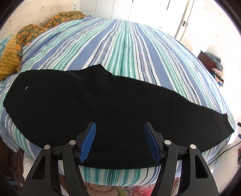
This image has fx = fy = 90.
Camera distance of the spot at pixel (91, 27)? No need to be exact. Approximately 24 inches
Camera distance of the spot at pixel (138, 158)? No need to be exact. Approximately 5 inches
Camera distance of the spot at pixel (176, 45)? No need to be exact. Approximately 28 inches
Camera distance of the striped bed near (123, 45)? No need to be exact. Approximately 17 inches
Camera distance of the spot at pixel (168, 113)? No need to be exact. Approximately 7 inches
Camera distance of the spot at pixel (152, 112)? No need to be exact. Approximately 7 inches
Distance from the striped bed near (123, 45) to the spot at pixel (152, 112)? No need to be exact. Approximately 16 inches
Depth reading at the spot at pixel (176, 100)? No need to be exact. Approximately 9 inches
